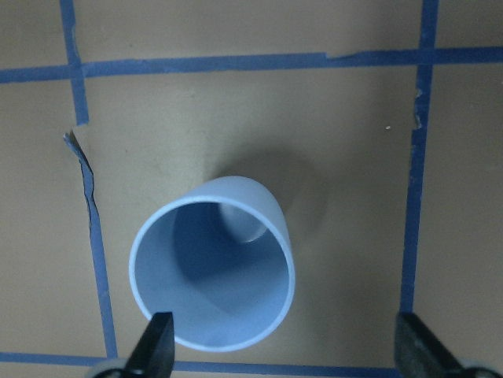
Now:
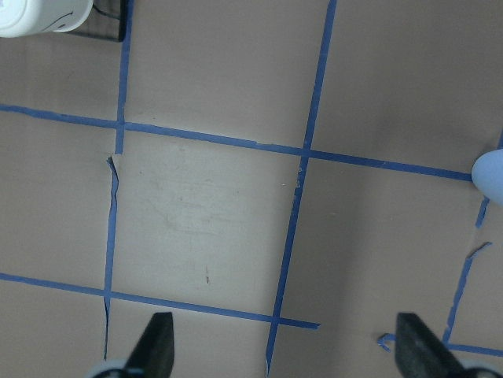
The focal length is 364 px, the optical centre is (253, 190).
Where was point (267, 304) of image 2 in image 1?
[383, 347]
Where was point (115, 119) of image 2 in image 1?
[64, 61]
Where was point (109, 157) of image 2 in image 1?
[69, 134]
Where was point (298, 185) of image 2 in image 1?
[417, 124]
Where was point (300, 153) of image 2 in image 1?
[415, 59]
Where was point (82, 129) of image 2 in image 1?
[15, 92]
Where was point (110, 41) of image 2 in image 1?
out of view
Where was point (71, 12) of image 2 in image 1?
out of view
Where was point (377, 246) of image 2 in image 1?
out of view
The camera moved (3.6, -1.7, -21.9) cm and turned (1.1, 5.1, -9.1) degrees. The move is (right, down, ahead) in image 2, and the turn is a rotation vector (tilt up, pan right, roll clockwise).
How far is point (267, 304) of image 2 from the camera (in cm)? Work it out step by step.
Same point in image 1: (383, 347)
Lens distortion: small
Corrected for the turn = (383, 347) rotated by (-1.1, -5.1, 9.1) degrees = (322, 367)
Disparity in y = 367 - 304 = 63 px
Pixels from centre = 367 - 190 = 177 px
Depth = (focal length × move down - pixels from centre × move ahead) / disparity = (364 × (-1.7) - 177 × (-21.9)) / 63 = (-618.8 - (-3876.3)) / 63 = 3257.5 / 63 = 51.7 cm
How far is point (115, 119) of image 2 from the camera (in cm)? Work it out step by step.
Same point in image 1: (64, 61)
Lens distortion: small
Corrected for the turn = (64, 61) rotated by (-1.1, -5.1, 9.1) degrees = (46, 31)
Disparity in y = 31 - 119 = -88 px
Pixels from centre = 31 - 190 = -159 px
Depth = (focal length × move down - pixels from centre × move ahead) / disparity = (364 × (-1.7) - (-159) × (-21.9)) / (-88) = (-618.8 - 3482.1) / (-88) = -4100.9 / (-88) = 46.6 cm
